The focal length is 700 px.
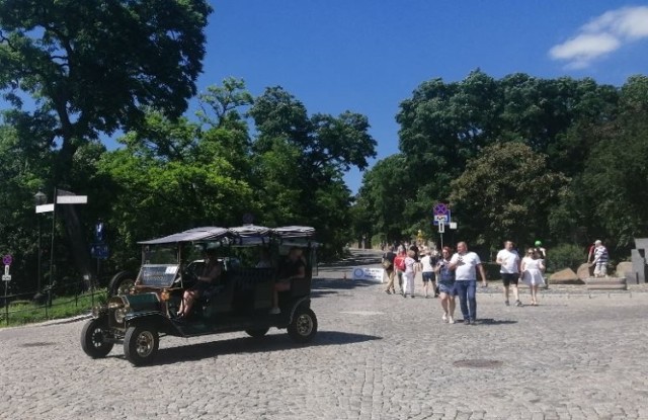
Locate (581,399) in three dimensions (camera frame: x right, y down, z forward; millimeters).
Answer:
(3005, 2208, 8156)

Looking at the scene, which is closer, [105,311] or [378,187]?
[105,311]

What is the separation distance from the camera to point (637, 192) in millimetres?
33719

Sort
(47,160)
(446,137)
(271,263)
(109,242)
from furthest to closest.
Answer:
(446,137), (109,242), (47,160), (271,263)

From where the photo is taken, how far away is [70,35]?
2989 centimetres

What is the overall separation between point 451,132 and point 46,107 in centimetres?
2887

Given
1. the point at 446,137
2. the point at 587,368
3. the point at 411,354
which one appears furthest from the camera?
the point at 446,137

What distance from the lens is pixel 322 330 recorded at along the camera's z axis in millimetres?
15664

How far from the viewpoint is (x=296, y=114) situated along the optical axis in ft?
189

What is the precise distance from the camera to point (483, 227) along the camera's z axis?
4350cm

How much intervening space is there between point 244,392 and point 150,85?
82.9ft

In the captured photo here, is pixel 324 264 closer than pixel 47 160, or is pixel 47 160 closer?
pixel 47 160

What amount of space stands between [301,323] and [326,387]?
4.41 metres

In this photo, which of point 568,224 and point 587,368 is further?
point 568,224

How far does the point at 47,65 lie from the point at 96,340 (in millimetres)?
19915

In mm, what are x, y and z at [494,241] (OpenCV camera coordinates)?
(10352, 1904, 42438)

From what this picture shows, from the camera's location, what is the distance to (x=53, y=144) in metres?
31.0

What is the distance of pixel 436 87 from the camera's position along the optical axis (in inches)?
2078

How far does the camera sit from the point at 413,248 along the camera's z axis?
102 feet

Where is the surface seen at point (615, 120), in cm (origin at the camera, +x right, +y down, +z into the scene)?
(1831, -561, 4400)

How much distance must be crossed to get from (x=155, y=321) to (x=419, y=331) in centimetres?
578

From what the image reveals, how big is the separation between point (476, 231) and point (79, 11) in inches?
1060

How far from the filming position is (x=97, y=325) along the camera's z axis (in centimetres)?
1250
